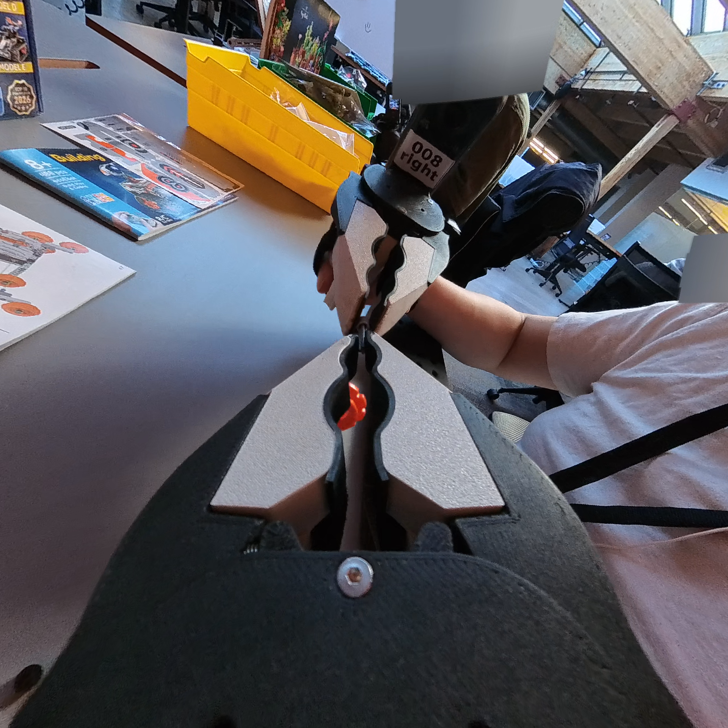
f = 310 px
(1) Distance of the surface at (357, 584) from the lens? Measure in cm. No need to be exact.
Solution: 5 centimetres.
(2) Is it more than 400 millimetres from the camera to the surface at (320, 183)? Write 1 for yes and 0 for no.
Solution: 1
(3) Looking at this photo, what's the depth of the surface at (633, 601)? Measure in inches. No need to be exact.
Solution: 8 inches.
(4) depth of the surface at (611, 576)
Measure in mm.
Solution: 208 millimetres.
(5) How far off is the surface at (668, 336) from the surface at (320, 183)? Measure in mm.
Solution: 514 millimetres.
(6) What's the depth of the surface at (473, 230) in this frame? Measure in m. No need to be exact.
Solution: 1.18 metres.
